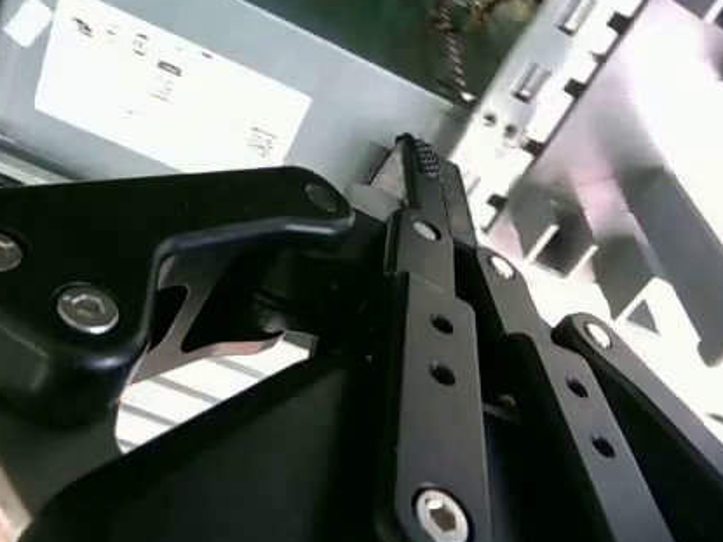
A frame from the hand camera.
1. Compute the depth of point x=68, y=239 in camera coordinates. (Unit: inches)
3.3 in
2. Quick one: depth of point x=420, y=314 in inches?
3.7 in
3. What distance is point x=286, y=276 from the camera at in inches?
4.4 in
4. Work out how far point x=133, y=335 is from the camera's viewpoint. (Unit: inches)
3.0 in
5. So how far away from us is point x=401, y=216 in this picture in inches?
4.9 in
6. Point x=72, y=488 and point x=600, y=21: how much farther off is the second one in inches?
4.6 in
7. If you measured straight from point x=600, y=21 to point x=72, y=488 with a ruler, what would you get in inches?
6.7 in
